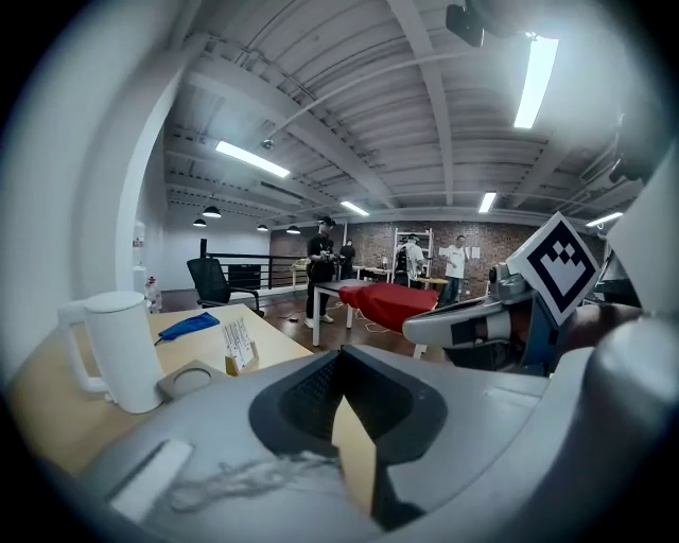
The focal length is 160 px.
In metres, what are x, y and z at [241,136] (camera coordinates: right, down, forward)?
(-1.648, -2.172, 1.943)

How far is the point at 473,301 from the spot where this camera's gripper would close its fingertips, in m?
0.162

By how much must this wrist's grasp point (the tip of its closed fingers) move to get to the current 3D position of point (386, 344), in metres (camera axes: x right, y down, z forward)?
(0.580, 0.940, 1.778)

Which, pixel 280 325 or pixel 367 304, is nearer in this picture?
pixel 367 304

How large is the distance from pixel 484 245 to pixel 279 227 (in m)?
6.403

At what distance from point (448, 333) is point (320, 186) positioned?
4622 millimetres

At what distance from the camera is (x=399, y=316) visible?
1.112m

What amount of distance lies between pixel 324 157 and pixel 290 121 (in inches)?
57.33

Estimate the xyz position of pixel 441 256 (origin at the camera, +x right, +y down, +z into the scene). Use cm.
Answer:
(288.9, -30.9, 412.0)

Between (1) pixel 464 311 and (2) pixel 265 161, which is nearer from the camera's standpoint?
(1) pixel 464 311

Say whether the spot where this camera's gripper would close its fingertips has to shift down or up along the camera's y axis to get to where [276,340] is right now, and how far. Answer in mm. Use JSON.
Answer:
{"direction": "down", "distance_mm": 216}

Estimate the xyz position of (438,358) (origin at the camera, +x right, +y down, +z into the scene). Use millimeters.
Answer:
(1146, 1083, 1547)

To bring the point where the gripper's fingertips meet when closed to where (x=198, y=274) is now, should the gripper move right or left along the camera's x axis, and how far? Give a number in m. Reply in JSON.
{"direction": "left", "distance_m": 1.222}

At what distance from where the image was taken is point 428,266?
155.19 inches

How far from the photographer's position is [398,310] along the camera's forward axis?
1.120 meters

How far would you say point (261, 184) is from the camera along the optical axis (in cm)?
344.7

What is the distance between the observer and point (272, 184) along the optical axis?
10.801 ft

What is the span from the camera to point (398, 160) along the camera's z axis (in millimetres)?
2575

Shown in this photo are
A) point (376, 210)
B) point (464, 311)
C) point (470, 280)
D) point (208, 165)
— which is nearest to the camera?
point (464, 311)

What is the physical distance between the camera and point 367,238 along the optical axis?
535.1cm

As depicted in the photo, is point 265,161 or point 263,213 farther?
point 263,213

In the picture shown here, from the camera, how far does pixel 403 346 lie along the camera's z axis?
1.843 metres

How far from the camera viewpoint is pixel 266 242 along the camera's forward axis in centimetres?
512.0

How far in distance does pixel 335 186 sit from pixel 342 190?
32.1cm

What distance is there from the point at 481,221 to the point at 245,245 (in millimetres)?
7117

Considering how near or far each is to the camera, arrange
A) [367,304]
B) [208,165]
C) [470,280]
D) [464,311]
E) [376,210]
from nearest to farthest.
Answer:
[464,311]
[367,304]
[208,165]
[470,280]
[376,210]

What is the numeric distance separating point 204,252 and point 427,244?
229.89 inches
